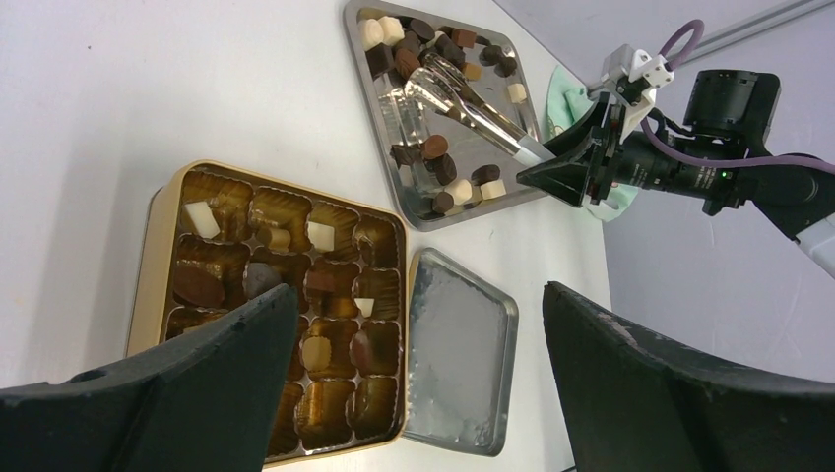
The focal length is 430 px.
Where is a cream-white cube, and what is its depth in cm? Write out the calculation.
Location: (198, 211)
Edges: (193, 203), (211, 238)
Span in pixels = sqrt((211 - 193)^2 + (238 - 203)^2) = 39 px
Real span ≈ 2.4 cm
Distance = focal length * real span / span in pixels = 430 * 2.4 / 39 = 26.5 cm
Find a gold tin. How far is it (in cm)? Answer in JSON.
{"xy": [340, 407], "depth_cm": 30.5}
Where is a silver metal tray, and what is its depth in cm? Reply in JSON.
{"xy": [404, 125], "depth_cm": 46.6}
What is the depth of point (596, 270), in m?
0.766
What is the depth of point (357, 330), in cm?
33.1
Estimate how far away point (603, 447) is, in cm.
9.8
